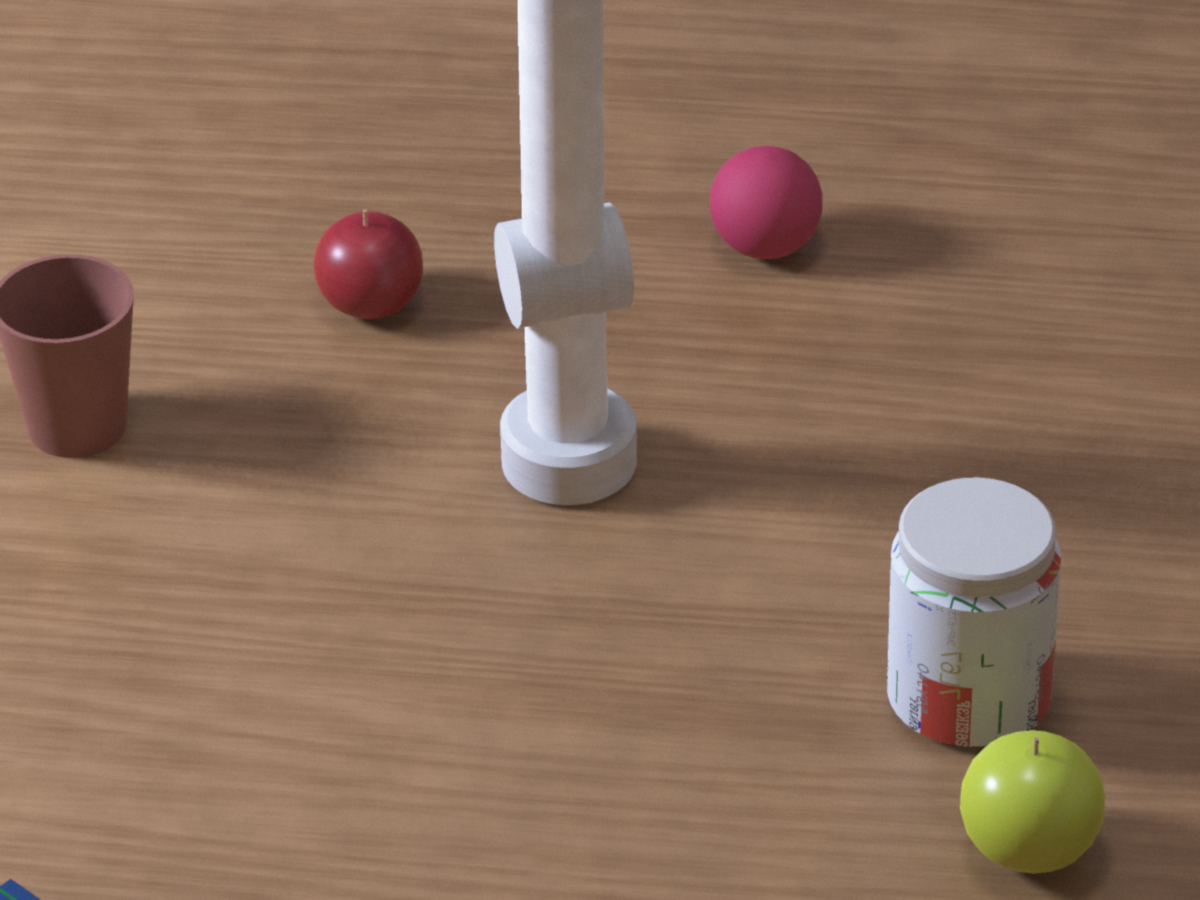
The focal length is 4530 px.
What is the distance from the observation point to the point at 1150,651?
7.905ft

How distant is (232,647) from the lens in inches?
95.47

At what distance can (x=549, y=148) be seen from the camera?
236.2 centimetres

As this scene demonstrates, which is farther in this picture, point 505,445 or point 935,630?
point 505,445

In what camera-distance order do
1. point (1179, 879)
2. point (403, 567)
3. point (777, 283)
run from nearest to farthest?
1. point (1179, 879)
2. point (403, 567)
3. point (777, 283)

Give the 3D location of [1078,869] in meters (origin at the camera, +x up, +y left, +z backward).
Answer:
(-0.212, -0.241, -2.286)

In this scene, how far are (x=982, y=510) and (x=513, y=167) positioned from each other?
54.0 cm

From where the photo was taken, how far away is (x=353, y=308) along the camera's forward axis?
2615 mm

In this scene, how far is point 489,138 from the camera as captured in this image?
2775 mm

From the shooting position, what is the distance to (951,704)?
2.331 m

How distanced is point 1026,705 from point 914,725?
6.0cm

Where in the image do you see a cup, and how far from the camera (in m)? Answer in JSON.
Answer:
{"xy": [69, 350], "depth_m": 2.485}

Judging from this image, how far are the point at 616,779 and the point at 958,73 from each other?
2.167 ft

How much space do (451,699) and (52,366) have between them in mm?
303

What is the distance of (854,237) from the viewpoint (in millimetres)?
2692

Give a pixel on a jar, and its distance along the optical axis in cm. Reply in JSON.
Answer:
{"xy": [973, 612], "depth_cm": 228.8}

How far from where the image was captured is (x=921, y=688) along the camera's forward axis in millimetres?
2335

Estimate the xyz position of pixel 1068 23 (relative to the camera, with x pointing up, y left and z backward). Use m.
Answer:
(0.269, -0.295, -2.858)

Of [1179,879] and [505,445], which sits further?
[505,445]
